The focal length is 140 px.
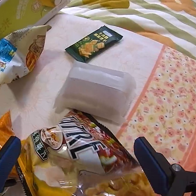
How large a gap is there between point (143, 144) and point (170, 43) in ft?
1.606

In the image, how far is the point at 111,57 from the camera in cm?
22.0

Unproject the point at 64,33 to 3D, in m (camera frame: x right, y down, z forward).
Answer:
(-0.065, -0.133, 0.252)

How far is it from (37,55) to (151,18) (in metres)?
0.516

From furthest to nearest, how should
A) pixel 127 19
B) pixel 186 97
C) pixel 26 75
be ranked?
pixel 127 19, pixel 26 75, pixel 186 97

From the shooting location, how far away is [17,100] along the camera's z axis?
204mm

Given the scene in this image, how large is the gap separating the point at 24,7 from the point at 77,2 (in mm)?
518

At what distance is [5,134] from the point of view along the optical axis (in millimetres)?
142

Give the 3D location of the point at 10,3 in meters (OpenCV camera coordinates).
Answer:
(-0.146, -0.171, 0.160)

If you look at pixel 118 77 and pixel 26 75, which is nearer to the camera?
pixel 118 77

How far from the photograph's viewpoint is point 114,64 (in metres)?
0.214

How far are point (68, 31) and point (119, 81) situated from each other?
167mm

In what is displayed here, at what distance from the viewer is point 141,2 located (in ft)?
1.807

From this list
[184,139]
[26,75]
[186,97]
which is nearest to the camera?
[184,139]

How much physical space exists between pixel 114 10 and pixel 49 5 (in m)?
0.393

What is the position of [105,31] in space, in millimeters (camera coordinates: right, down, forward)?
(17, -124, 236)

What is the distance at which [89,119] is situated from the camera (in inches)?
6.55

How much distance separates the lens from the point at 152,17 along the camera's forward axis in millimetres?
493

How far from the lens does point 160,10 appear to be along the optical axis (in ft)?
1.711

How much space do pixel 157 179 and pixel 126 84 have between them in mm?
125

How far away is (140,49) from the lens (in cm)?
22.3

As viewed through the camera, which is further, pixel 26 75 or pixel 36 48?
pixel 26 75

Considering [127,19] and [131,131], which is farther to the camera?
[127,19]
